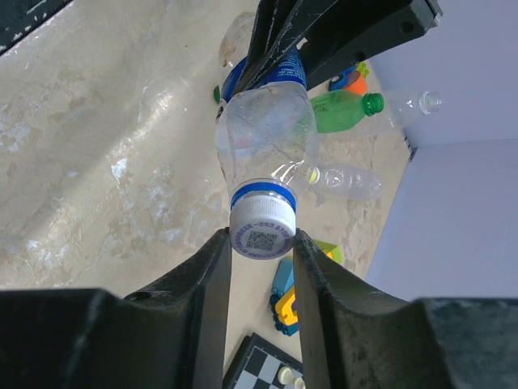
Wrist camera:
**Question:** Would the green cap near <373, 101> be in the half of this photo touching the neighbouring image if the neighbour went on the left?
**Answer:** No.

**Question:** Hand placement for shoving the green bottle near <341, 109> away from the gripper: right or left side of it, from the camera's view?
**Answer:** Left.

